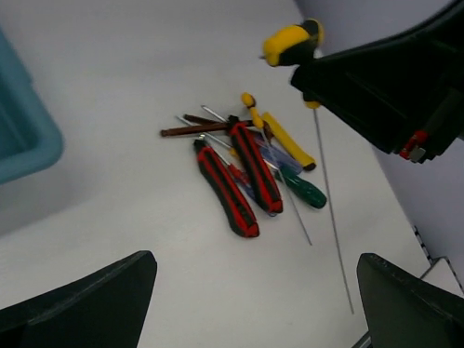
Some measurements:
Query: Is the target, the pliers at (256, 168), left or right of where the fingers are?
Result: left
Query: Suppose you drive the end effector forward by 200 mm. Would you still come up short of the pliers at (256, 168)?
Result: yes
